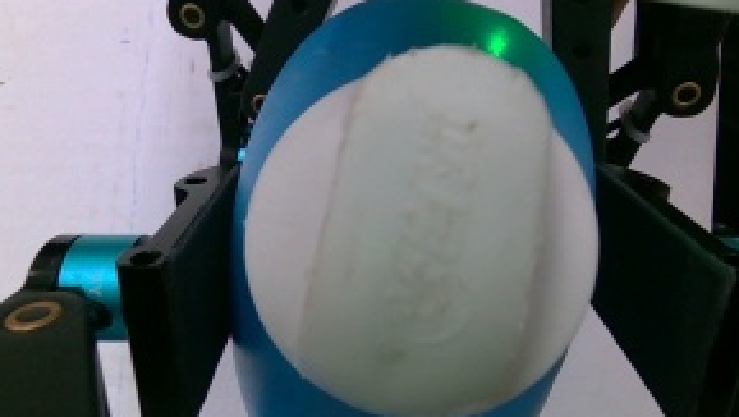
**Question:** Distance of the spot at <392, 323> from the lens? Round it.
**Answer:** 0.06 meters

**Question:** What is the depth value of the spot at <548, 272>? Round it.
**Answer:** 0.07 meters

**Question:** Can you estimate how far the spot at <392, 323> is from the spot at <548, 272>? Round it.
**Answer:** 0.02 meters

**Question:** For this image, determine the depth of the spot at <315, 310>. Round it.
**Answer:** 0.07 meters

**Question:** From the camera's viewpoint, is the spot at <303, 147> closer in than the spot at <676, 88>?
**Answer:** Yep

